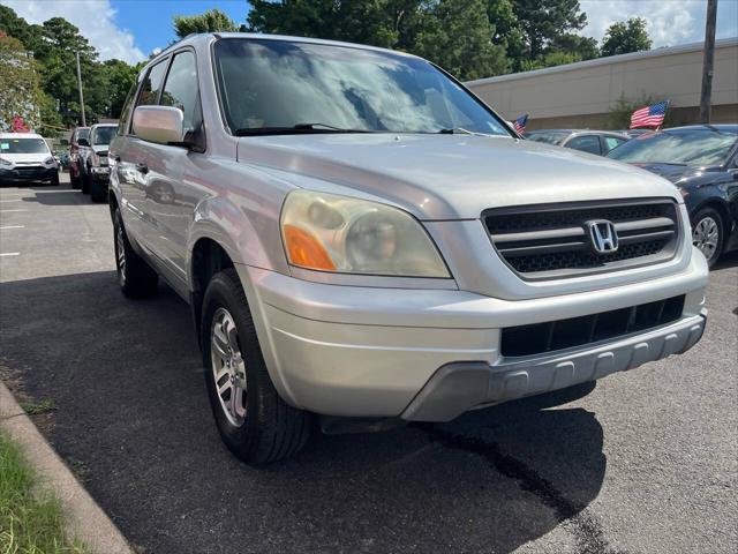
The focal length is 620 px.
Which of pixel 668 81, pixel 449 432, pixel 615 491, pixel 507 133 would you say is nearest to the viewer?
pixel 615 491

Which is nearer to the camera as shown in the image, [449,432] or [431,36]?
[449,432]

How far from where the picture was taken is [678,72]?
25016mm

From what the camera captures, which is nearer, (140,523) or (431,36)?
(140,523)

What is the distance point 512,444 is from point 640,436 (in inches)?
25.3

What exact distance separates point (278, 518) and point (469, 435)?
1.04m

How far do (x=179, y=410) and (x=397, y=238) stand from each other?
5.82 feet

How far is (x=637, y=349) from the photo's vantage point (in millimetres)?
2305

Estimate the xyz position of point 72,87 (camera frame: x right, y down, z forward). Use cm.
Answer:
(-3415, -2182, 7156)

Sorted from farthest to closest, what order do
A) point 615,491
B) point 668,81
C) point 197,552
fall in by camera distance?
point 668,81 → point 615,491 → point 197,552

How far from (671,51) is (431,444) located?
27.0 meters

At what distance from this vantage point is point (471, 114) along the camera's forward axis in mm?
3711

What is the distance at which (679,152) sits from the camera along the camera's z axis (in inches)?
277

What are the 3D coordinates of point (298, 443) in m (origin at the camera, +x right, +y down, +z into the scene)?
(-0.28, 0.65, 2.44)

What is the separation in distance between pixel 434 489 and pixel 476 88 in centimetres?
3356

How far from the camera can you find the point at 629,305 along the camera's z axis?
2291 mm

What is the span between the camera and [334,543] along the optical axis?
217 centimetres

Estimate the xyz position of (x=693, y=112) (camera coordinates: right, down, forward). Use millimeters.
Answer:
(13059, -6611, 25031)

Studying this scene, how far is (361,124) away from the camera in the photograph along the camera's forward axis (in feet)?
10.1

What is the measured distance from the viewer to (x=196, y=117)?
3.20m

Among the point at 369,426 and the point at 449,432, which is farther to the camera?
the point at 449,432

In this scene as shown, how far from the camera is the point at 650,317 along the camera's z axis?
8.12 ft

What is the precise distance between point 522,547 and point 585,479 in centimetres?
57
